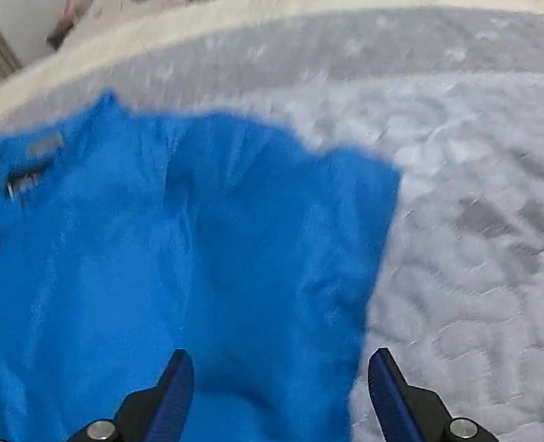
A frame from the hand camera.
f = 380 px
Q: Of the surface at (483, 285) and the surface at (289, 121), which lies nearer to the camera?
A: the surface at (483, 285)
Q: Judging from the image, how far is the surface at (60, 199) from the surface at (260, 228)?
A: 14.8 centimetres
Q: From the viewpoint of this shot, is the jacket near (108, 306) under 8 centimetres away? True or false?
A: false
